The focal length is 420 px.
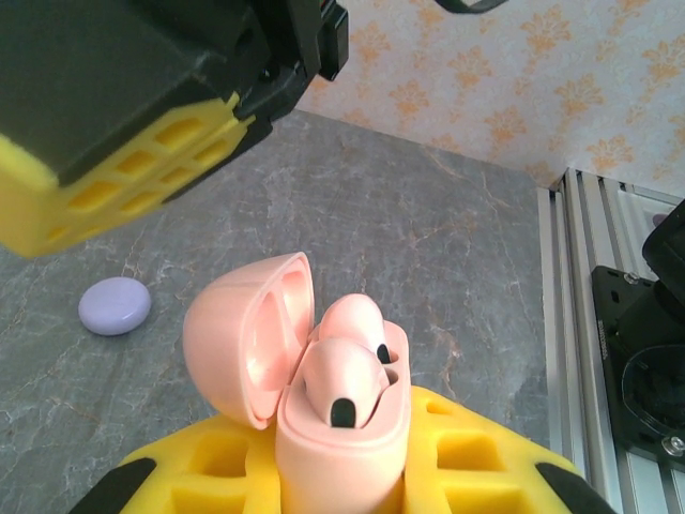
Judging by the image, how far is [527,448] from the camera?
2.53 inches

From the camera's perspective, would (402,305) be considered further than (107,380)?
Yes

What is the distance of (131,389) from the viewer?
28.5 centimetres

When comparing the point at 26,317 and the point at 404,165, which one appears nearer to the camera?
the point at 26,317

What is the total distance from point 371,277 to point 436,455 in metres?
0.329

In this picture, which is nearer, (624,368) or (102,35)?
(102,35)

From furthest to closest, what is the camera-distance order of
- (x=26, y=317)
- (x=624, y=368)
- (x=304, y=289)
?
(x=624, y=368), (x=26, y=317), (x=304, y=289)

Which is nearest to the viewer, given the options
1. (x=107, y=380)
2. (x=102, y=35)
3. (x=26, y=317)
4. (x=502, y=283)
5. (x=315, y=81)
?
(x=102, y=35)

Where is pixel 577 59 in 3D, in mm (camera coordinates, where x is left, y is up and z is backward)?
(-295, 244, -512)

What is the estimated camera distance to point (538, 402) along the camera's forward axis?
1.051ft

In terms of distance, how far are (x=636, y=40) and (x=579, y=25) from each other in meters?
0.065

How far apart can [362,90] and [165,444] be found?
0.628 meters

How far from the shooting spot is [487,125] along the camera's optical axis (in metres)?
0.597

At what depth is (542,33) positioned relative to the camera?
0.506 metres

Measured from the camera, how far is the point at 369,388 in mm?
62

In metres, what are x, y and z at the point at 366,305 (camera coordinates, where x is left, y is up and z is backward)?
(-0.006, -0.009, -0.083)

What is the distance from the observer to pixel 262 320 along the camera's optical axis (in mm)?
75

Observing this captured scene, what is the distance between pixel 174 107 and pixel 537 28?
0.565 metres

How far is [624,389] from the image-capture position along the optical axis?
32.9 cm

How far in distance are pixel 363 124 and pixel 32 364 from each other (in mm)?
530

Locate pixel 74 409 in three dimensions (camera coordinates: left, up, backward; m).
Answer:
(0.170, -0.098, -0.270)

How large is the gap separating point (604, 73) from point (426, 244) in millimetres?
326

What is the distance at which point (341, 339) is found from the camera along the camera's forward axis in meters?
0.067
